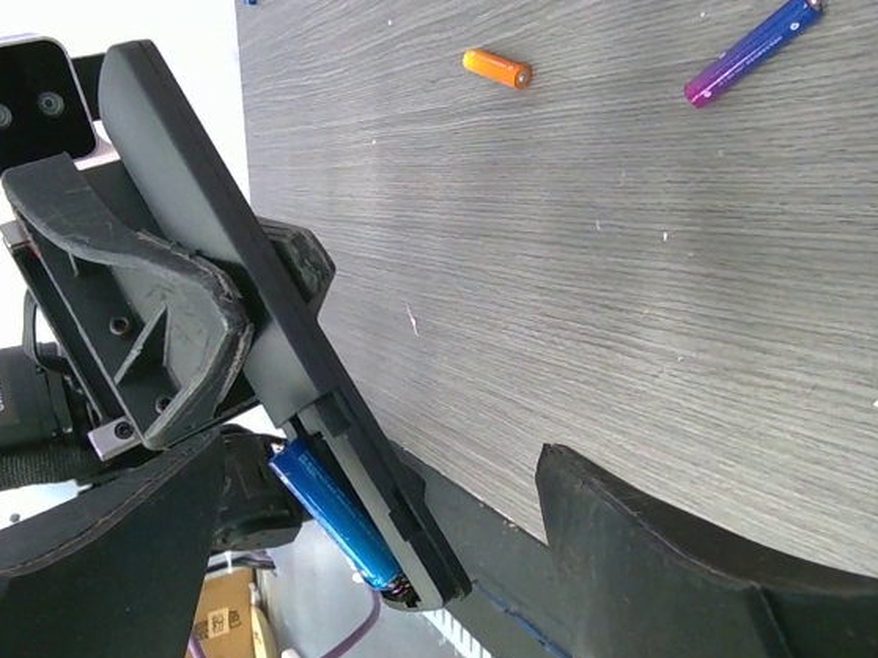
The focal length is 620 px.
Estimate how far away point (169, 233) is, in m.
0.159
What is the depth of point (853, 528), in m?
0.204
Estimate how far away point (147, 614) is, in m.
0.103
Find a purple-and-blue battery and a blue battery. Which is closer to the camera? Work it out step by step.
Purple-and-blue battery: pixel (778, 30), depth ≈ 19.0 cm
Blue battery: pixel (296, 465), depth ≈ 14.9 cm
Depths: 14.9 < 19.0
Closer: blue battery
